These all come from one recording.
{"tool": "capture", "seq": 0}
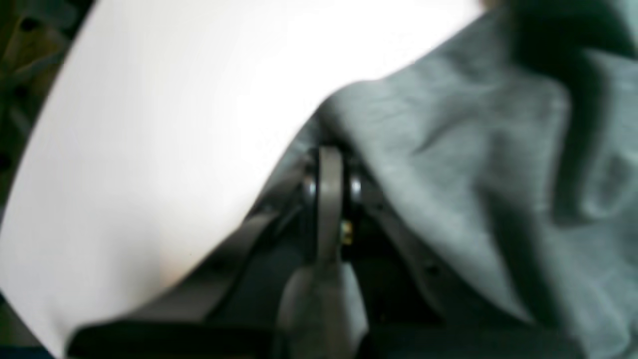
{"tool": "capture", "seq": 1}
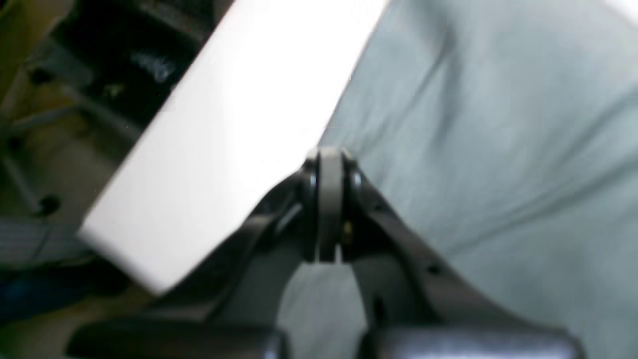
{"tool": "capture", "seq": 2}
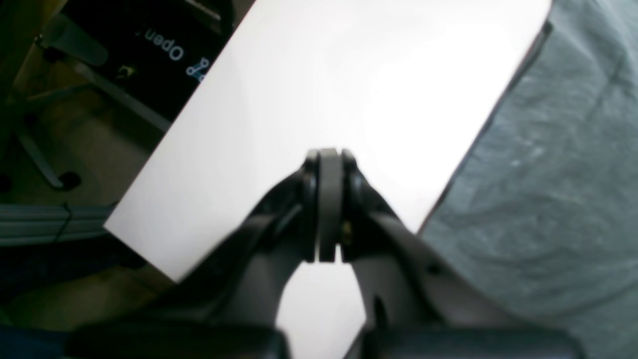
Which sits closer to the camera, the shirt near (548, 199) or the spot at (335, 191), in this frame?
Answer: the spot at (335, 191)
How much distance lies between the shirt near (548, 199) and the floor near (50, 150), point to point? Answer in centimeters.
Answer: about 160.0 centimetres
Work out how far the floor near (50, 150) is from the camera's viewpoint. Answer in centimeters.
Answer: about 110.8 centimetres
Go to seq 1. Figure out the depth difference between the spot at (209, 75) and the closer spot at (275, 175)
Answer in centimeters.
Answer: about 3.9 centimetres
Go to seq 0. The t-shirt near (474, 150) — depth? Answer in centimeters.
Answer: about 12.2 centimetres
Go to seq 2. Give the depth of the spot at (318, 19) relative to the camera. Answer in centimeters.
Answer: about 25.6 centimetres
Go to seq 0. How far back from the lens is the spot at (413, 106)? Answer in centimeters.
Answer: about 12.2 centimetres
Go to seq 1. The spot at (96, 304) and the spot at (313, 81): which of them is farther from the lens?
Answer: the spot at (96, 304)
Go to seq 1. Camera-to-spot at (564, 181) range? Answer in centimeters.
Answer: about 22.3 centimetres
